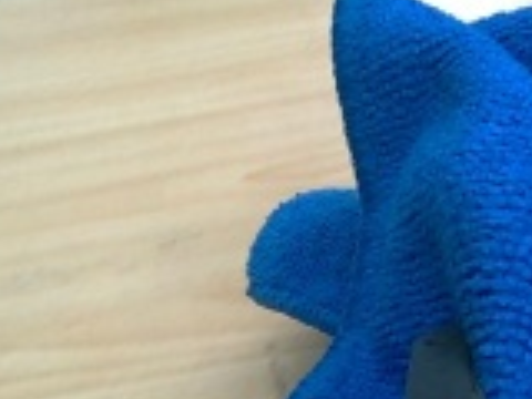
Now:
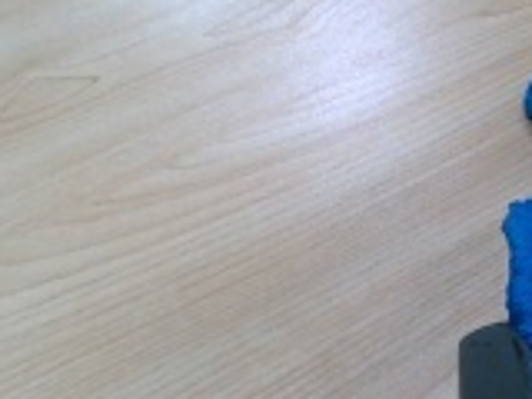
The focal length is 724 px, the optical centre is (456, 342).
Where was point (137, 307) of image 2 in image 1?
out of view
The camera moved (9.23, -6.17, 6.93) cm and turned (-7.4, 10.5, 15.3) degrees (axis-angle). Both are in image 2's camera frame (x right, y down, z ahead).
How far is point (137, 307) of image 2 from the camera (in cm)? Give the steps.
Match in image 1: out of view, so can't triangulate
Depth by eye ≈ 17.3 cm
